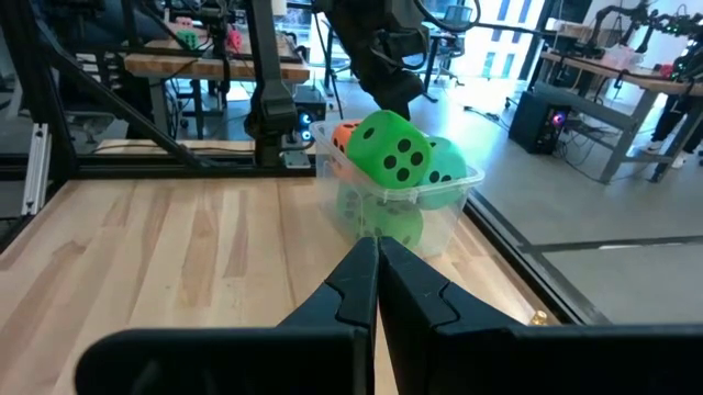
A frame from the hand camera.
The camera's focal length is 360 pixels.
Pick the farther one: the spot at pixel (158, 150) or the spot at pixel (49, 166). The spot at pixel (158, 150) is the farther one.
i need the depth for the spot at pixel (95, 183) The spot at pixel (95, 183) sits about 642 mm away.
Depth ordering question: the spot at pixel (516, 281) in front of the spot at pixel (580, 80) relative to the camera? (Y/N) Y
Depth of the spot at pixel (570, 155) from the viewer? Its depth is about 3316 mm.
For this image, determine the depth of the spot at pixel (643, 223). The spot at pixel (643, 223) sits about 2454 mm away.
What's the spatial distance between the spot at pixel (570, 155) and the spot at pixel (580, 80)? Around 796 mm.
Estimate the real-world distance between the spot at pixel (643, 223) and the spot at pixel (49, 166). The distance is about 3165 mm.
